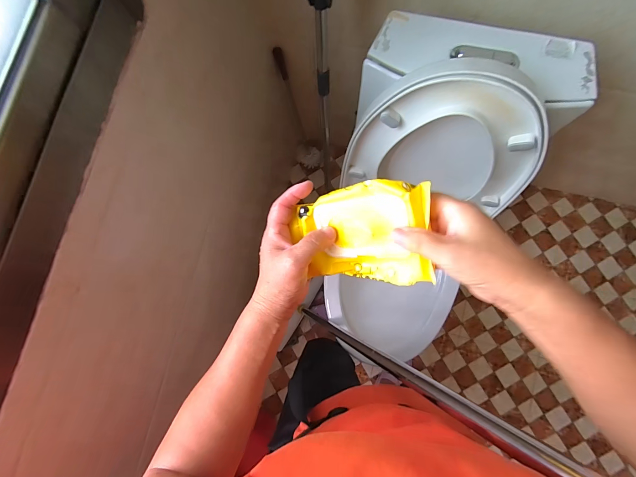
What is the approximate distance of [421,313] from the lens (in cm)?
80.4

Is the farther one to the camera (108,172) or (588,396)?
(108,172)

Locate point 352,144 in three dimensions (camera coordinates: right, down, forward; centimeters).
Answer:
(7.0, -18.9, 59.2)

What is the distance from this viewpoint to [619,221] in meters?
1.140

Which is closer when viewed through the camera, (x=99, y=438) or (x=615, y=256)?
(x=99, y=438)

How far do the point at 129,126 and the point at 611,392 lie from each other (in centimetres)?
58.3

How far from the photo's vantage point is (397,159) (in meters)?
0.662

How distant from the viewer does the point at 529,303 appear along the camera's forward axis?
0.220m

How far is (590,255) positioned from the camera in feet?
3.771

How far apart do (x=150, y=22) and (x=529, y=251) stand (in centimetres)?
132.9

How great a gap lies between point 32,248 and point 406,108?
1.796ft

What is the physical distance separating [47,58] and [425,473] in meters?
0.501

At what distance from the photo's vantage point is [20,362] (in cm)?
34.0

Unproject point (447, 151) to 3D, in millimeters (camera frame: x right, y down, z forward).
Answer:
(265, -179, 605)

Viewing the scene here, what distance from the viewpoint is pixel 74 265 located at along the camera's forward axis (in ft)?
1.218

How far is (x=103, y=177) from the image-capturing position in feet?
1.267

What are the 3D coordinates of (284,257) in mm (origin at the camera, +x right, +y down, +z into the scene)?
(-33, 19, 292)

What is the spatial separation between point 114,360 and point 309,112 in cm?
88.0

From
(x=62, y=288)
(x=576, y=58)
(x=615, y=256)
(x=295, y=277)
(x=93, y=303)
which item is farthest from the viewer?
(x=615, y=256)

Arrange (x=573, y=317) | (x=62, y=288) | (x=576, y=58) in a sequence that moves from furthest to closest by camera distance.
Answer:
(x=576, y=58) → (x=62, y=288) → (x=573, y=317)

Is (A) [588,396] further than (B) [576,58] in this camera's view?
No

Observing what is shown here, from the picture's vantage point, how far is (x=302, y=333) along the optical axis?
3.922 feet

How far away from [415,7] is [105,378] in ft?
2.927
